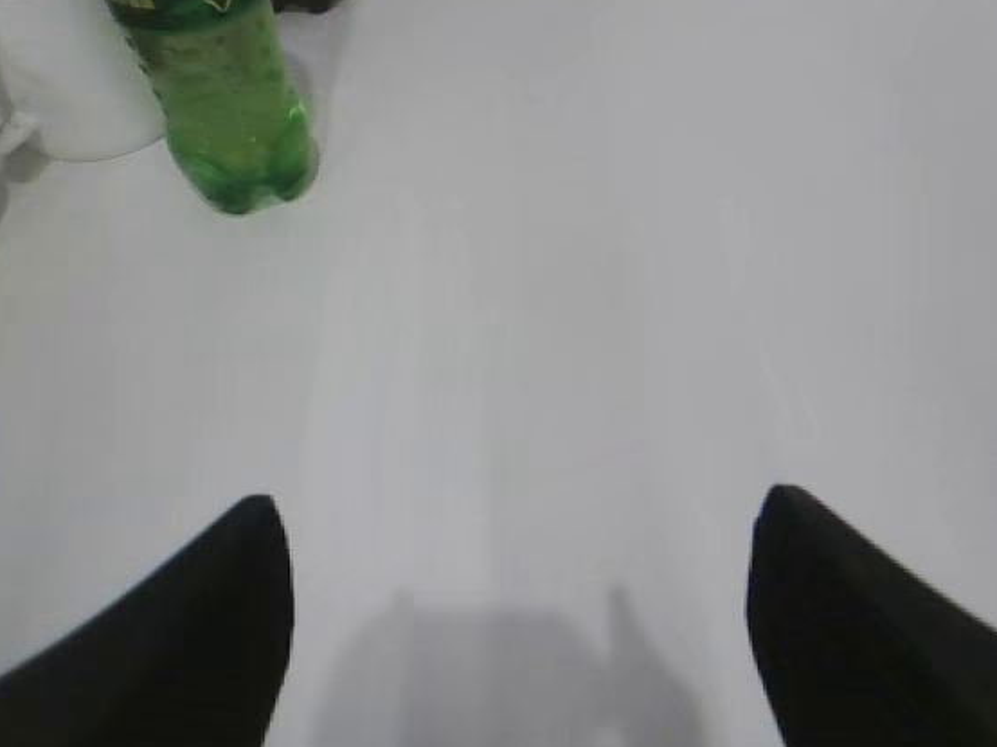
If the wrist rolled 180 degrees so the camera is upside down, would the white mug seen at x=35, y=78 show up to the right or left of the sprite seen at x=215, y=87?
right
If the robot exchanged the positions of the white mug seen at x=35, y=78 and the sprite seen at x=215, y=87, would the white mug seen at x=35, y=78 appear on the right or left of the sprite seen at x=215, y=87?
right
